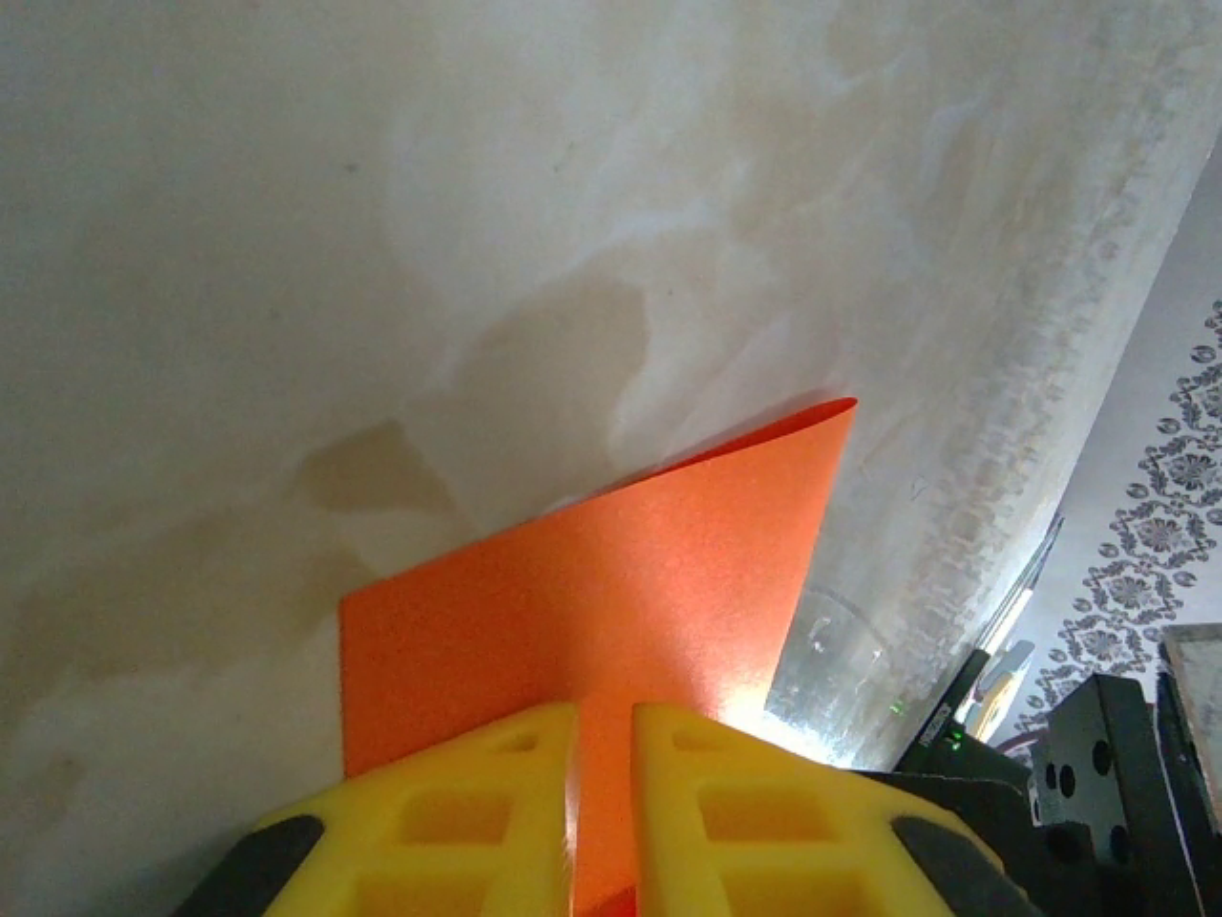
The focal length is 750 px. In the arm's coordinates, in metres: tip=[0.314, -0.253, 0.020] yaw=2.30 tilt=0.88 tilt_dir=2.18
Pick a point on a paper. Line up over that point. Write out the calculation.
Paper: at (611, 574)
Going straight down, the gripper lands at: (566, 712)
Error right in the image ≈ 0.007 m
Error up in the image ≈ 0.019 m
Image right, in the arm's axes = (cos(yaw), sin(yaw)) = (cos(2.30), sin(2.30)) = (-0.666, 0.746)
Image up, in the arm's axes = (-sin(yaw), cos(yaw)) = (-0.746, -0.666)
Move = error right · image right + error up · image up = 0.007 · (-0.666, 0.746) + 0.019 · (-0.746, -0.666) = (-0.019, -0.007) m
Goal = tip + move = (0.314, -0.253) + (-0.019, -0.007) = (0.295, -0.260) m
Length of the move = √((-0.019)² + (-0.007)²) = 0.02025 m
Lined up to begin with (within 0.02 m)? 0.02025 ≥ 0.02, so no
